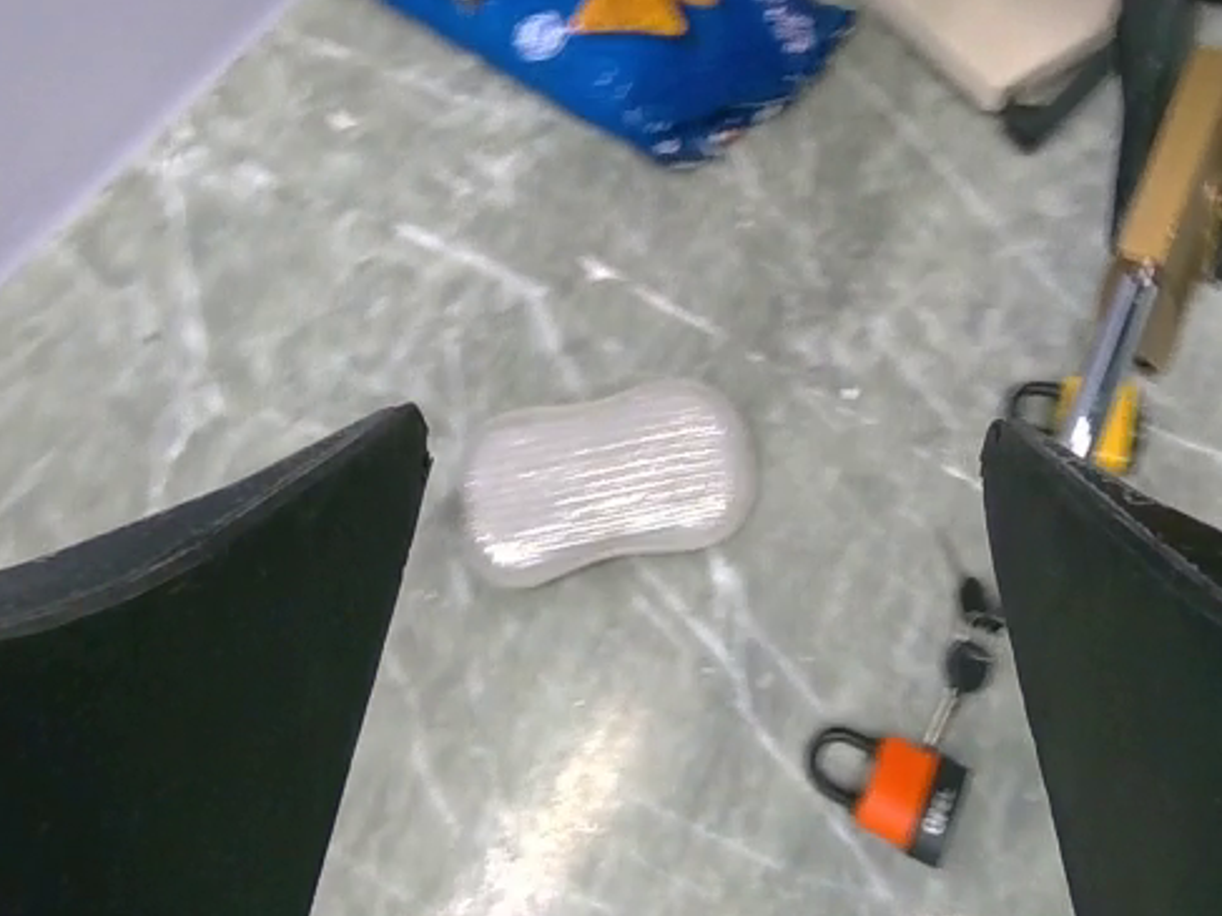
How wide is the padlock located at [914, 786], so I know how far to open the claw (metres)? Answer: 0.044 metres.
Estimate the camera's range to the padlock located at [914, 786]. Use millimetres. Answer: 444 millimetres.
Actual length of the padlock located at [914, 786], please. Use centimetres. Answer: 7.3 centimetres.
